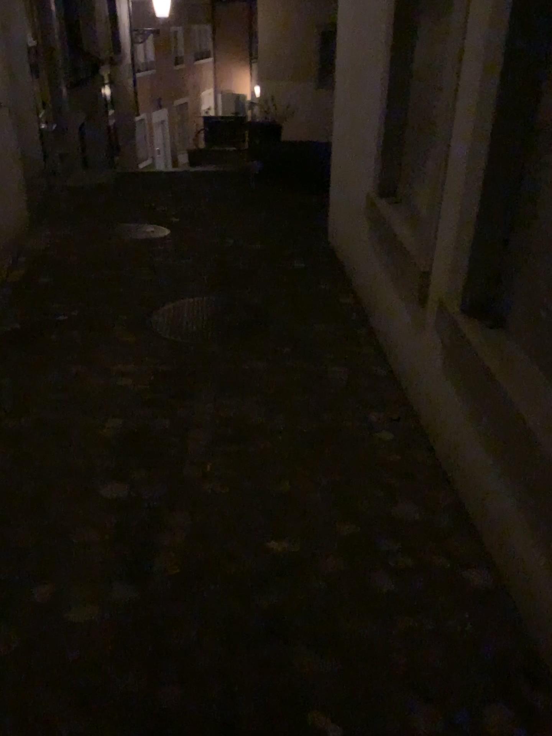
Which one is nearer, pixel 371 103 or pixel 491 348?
pixel 491 348

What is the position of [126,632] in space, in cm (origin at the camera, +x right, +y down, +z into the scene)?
(-38, 71, 159)

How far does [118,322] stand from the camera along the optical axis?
3543 mm

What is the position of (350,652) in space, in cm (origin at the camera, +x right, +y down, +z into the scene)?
(19, 73, 152)

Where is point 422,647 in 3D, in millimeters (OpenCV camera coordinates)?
(369, 717, 1531)

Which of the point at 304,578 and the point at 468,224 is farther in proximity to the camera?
the point at 468,224

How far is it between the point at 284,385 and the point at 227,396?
0.92 ft

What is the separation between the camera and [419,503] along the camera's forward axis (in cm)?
206

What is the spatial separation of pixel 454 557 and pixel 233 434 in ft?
3.30

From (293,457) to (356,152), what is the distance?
2245 millimetres

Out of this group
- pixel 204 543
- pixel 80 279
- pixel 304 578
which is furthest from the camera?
pixel 80 279

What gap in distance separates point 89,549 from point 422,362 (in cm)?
142

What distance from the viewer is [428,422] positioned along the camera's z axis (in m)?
2.41

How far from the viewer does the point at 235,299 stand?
394 centimetres

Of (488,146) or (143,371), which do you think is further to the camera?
(143,371)

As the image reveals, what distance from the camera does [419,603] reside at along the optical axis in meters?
1.66

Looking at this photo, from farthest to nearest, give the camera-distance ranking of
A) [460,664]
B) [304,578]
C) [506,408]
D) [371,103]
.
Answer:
[371,103] → [304,578] → [506,408] → [460,664]

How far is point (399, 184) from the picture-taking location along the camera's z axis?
3.07 m

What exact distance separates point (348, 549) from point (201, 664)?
56cm

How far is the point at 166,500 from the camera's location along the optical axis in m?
2.09

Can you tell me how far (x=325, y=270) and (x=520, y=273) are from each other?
2.79m

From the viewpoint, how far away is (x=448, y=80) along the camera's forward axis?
2.17 m

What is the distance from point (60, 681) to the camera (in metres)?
1.46
